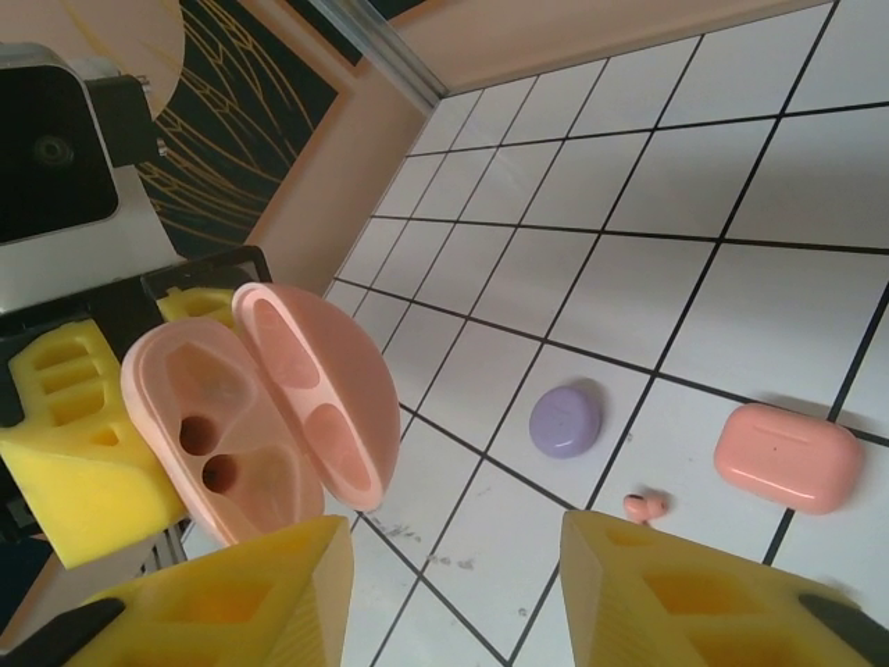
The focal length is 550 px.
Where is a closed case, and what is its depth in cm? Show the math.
Pixel: (786, 459)
Edge pixels: (774, 501), (803, 414)
Span in the image = √((803 - 774)² + (501 - 414)²) = 92 px
Actual span ≈ 4.4 cm
Depth = focal length · actual span / span in the image = 550 · 4.4 / 92 = 26.3 cm
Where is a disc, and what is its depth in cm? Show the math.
Pixel: (566, 420)
Edge pixels: (548, 455), (581, 390)
Span in the image = √((581 - 548)² + (455 - 390)²) = 73 px
Actual span ≈ 4.7 cm
Depth = focal length · actual span / span in the image = 550 · 4.7 / 73 = 35.4 cm
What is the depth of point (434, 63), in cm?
78.3
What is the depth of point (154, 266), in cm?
17.5
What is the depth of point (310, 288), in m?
0.798
